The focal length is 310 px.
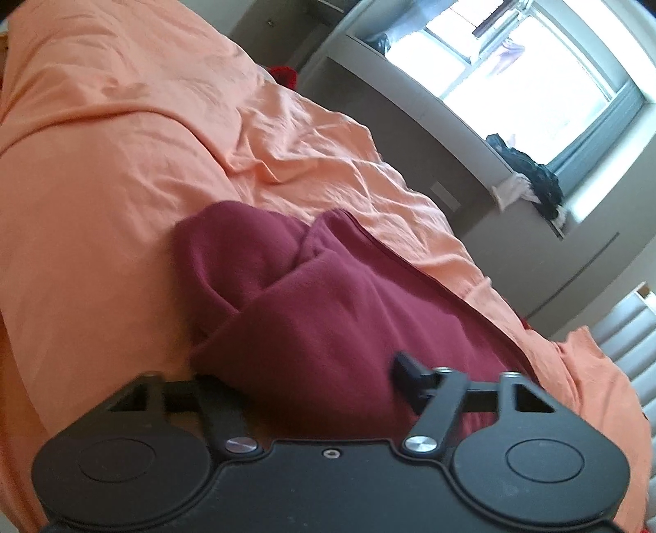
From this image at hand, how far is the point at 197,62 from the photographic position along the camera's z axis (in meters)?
0.431

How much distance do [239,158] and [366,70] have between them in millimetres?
1662

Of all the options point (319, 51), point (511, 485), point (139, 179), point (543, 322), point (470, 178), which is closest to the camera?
point (511, 485)

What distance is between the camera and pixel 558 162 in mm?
1718

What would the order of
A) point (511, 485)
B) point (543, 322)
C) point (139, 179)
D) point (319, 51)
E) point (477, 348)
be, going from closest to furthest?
point (511, 485), point (139, 179), point (477, 348), point (319, 51), point (543, 322)

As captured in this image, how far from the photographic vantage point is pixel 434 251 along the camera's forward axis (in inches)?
20.57

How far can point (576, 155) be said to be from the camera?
1.603 metres

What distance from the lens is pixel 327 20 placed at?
165.3 cm

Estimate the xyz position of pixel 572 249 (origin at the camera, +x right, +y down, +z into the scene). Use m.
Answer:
(1.544, -0.214, 1.514)

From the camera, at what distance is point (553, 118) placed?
1.800 metres

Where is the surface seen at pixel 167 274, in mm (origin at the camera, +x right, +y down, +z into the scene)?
(-77, -3, 128)

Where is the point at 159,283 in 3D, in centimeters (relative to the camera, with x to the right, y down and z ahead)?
(-7.8, 0.1, 12.4)

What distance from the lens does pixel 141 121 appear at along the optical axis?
15.8 centimetres

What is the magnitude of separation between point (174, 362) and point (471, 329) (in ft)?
0.965

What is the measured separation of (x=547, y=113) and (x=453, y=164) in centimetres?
110.5

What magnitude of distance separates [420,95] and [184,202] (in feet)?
5.859

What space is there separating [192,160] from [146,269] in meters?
0.102

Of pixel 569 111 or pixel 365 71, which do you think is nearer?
pixel 365 71

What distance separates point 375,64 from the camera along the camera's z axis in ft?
4.811

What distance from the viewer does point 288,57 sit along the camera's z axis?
1.948 metres

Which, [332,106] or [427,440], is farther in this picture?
[332,106]

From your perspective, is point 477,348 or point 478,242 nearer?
point 477,348

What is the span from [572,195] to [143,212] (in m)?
2.520
